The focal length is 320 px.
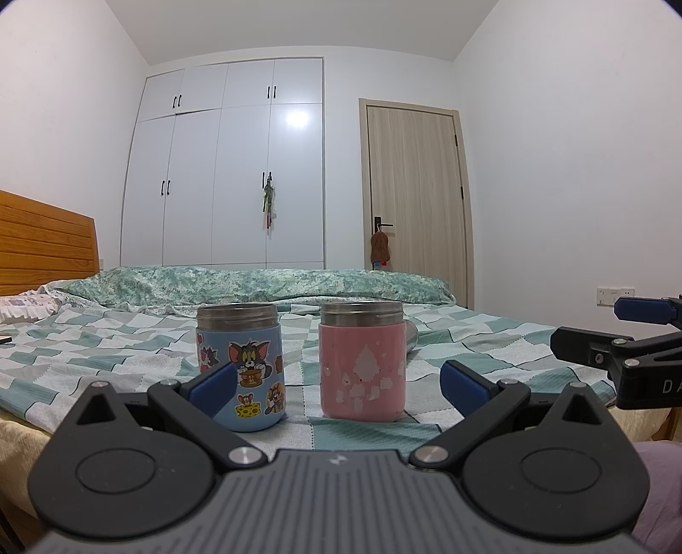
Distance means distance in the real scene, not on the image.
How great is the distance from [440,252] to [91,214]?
276.9cm

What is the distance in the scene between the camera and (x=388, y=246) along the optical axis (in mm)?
2452

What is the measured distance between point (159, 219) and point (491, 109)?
281.4 cm

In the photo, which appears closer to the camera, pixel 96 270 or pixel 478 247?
pixel 96 270

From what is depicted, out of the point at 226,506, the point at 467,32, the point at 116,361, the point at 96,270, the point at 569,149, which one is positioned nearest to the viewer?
the point at 226,506

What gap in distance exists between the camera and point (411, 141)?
245.6 cm

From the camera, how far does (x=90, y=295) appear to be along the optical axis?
1065mm

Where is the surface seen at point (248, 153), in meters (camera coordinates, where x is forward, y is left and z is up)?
(2.330, 0.738, 1.050)

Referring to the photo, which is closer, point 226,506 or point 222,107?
point 226,506

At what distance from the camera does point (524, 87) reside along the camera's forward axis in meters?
1.600

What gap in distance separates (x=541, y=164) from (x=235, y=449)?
217.1 cm

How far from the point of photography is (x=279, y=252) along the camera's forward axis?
7.764ft

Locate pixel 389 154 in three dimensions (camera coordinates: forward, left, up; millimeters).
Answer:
(2439, -395, 1062)

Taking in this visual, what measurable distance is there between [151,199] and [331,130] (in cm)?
160.4

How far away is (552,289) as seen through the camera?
1627mm

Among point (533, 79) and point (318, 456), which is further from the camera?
point (533, 79)

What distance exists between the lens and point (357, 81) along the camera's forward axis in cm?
240.8

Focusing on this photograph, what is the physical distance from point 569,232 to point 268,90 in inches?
99.17

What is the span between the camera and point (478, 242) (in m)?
2.477

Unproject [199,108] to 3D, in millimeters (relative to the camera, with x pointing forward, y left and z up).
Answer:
(2276, 1236, 1539)

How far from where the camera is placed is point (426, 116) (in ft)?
8.094

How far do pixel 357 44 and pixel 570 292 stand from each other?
8.927 feet

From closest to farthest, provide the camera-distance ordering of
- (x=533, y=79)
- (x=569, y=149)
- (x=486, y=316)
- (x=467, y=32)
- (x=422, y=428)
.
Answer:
(x=422, y=428), (x=486, y=316), (x=569, y=149), (x=533, y=79), (x=467, y=32)
